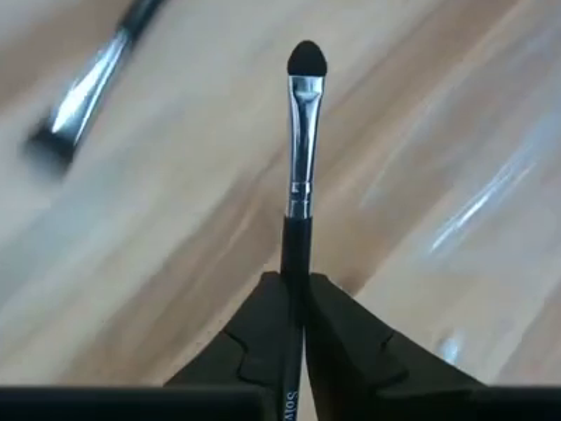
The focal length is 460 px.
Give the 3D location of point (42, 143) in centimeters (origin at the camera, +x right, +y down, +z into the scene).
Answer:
(-10.9, -3.0, 20.2)

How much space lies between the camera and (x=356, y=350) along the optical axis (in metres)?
0.07

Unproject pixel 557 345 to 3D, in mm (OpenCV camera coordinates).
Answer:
(159, 78, 267)

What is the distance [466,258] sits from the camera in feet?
0.85

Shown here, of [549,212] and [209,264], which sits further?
[549,212]

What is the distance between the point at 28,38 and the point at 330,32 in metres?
0.16

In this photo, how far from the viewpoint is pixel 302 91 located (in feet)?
0.32

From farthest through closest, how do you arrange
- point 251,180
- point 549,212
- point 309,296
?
1. point 549,212
2. point 251,180
3. point 309,296

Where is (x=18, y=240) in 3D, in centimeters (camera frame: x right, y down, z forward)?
(-11.4, 1.3, 19.2)

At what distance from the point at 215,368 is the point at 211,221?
0.525ft

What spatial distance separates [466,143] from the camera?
273mm

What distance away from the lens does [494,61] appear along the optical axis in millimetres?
292

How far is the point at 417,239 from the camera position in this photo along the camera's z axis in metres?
0.25

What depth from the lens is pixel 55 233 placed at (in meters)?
0.20

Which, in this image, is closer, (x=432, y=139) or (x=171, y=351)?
(x=171, y=351)

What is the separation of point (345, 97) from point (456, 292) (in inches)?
4.85

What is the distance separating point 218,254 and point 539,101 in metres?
0.23

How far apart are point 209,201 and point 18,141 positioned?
0.09m

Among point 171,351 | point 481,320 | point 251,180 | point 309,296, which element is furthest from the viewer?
point 481,320

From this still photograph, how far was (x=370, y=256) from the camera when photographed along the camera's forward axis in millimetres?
241

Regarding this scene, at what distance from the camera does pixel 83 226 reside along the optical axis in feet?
0.66

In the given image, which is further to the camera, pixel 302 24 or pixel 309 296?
pixel 302 24

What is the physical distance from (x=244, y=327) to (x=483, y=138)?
247 millimetres
